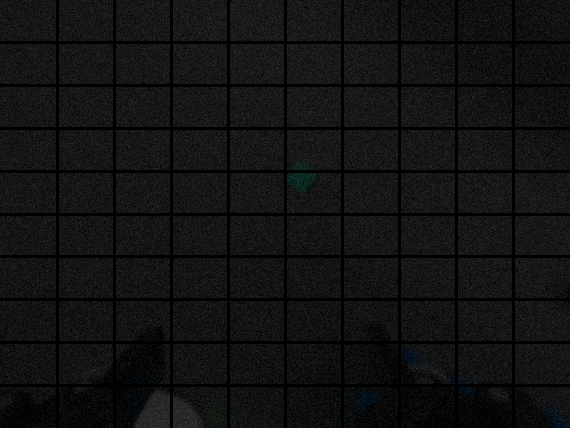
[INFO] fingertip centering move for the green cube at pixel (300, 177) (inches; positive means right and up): [1.1, 3.6]
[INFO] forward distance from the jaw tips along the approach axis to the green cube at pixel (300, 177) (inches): 14.5
